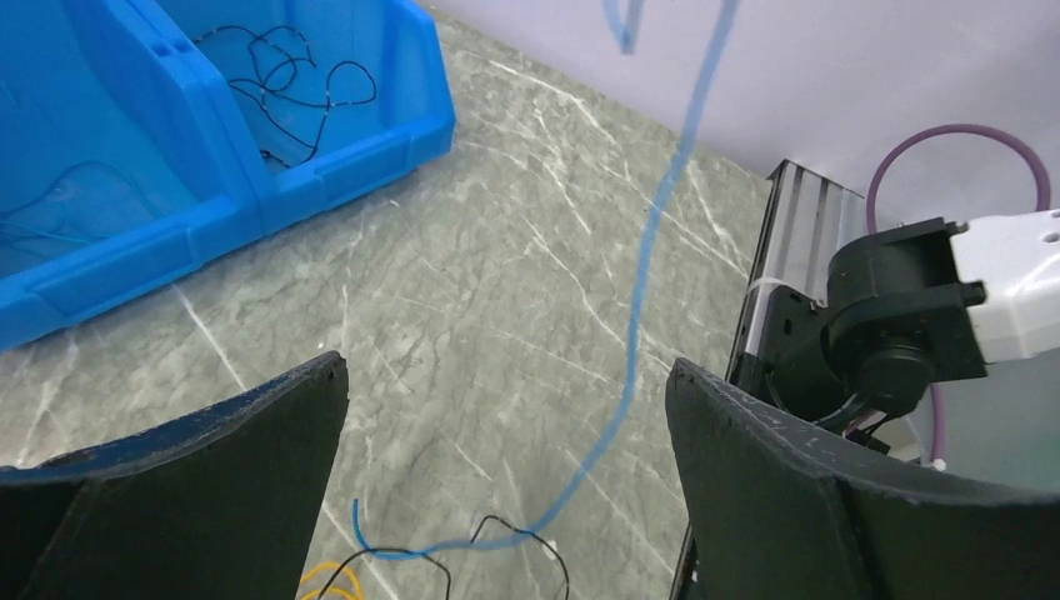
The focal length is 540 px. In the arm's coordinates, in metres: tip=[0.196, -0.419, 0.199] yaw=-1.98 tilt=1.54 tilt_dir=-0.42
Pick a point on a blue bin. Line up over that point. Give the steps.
Blue bin: at (174, 149)
Where the gripper would land: (432, 534)
Gap right in the picture ≈ -0.194 m
Gap up in the picture ≈ 0.207 m
Picture right, in the arm's axes = (cos(yaw), sin(yaw)) = (cos(-1.98), sin(-1.98)) = (-0.398, -0.917)
Picture up, in the arm's axes = (-sin(yaw), cos(yaw)) = (0.917, -0.398)
Move = gap right * picture right + gap up * picture up = -0.194 * (-0.398, -0.917) + 0.207 * (0.917, -0.398) = (0.267, 0.096) m
New position = tip + move = (0.196, -0.419) + (0.267, 0.096) = (0.463, -0.323) m
Distance to move = sqrt(0.267^2 + 0.096^2) = 0.284 m
Already lined up (within 0.02 m)? 0.284 >= 0.02, so no
